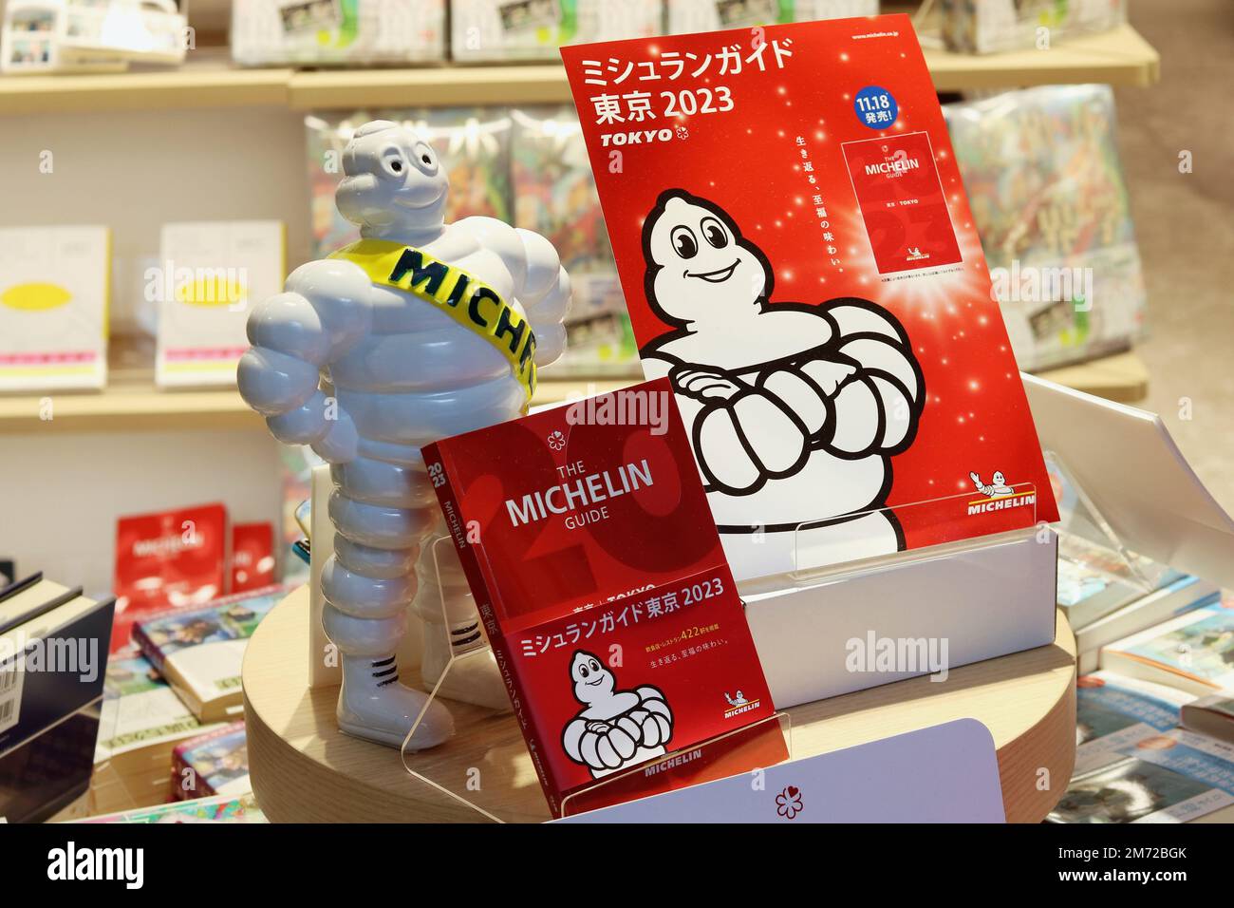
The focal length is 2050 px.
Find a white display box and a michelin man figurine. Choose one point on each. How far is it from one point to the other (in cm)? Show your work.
White display box: pixel (904, 613), depth: about 118.2 cm
Michelin man figurine: pixel (401, 397), depth: about 110.3 cm
Difference in the image plane: about 30.7 cm
Depth difference = 118.2 - 110.3 = 7.9 cm
Total distance = sqrt(difference in the image plane^2 + depth difference^2) = sqrt(30.7^2 + 7.9^2) = 31.7 cm
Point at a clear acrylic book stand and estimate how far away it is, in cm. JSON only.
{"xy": [506, 755], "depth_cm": 113.7}
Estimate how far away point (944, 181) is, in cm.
126.6
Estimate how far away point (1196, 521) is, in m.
1.297
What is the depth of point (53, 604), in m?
1.300
